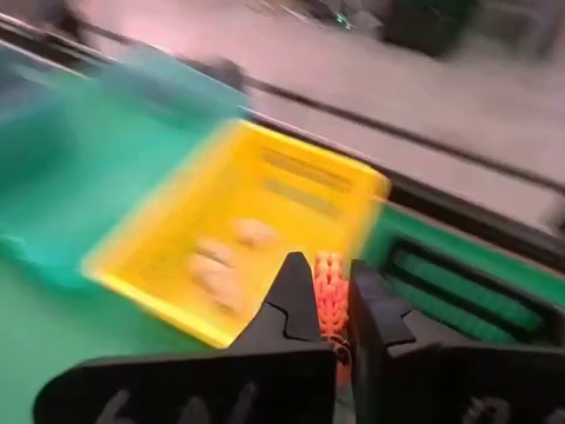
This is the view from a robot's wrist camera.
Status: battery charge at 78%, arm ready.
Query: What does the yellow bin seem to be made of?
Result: It looks like it's made of plastic.
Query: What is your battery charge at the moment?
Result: 78%
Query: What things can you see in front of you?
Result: Yellow bin, pale lumps, teal container, black slatted object, orange textured item
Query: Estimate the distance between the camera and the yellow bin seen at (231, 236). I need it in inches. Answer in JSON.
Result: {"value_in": 11}
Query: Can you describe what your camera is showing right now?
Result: I see a blurry view past my dark gripper, which has something orange and textured between its fingers, towards a yellow bin with a few pale lumps in it on a green surface.
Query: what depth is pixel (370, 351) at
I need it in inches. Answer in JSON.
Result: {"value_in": 3}
